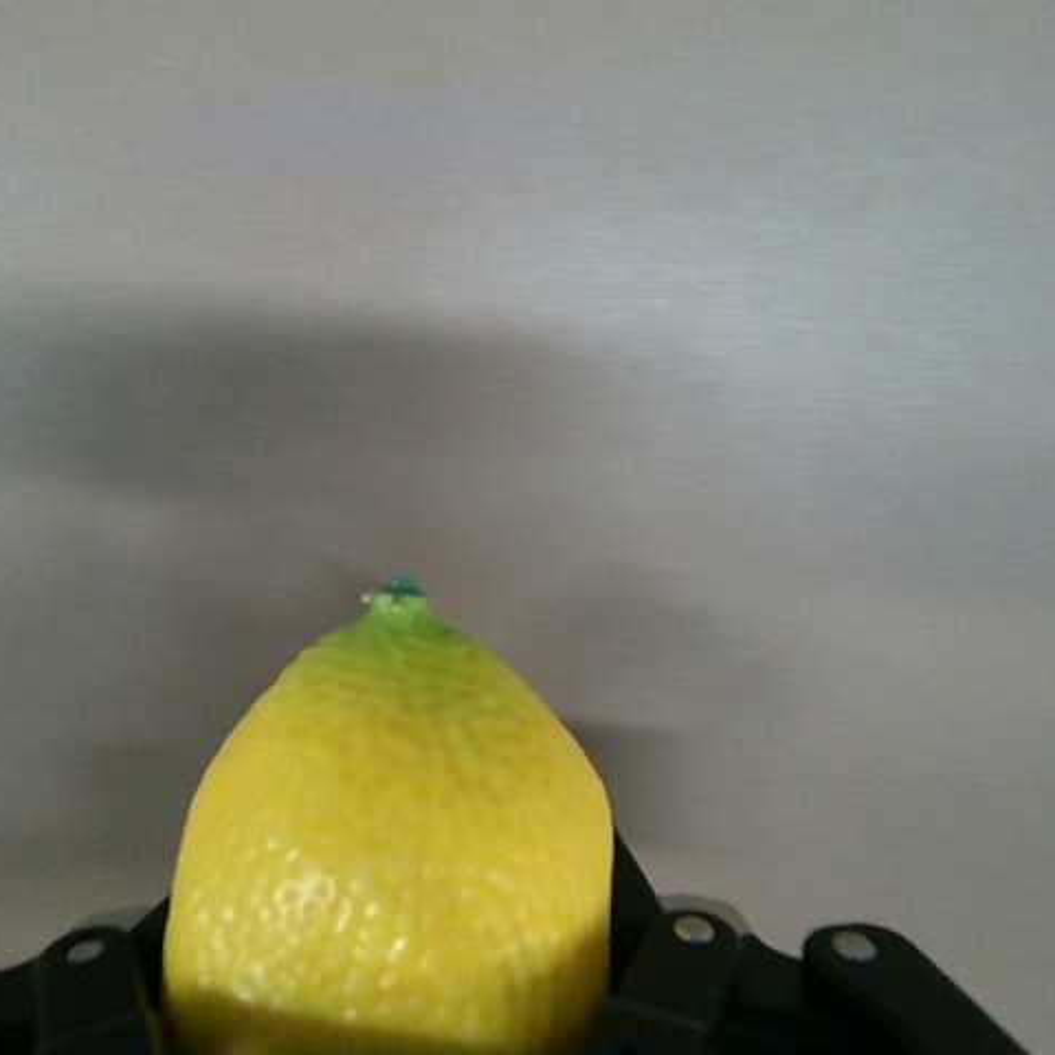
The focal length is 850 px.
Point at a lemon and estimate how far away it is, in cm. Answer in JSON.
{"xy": [394, 880], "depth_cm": 9.2}
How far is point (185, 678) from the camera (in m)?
0.179
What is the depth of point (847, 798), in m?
0.179
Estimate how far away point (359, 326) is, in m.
0.162
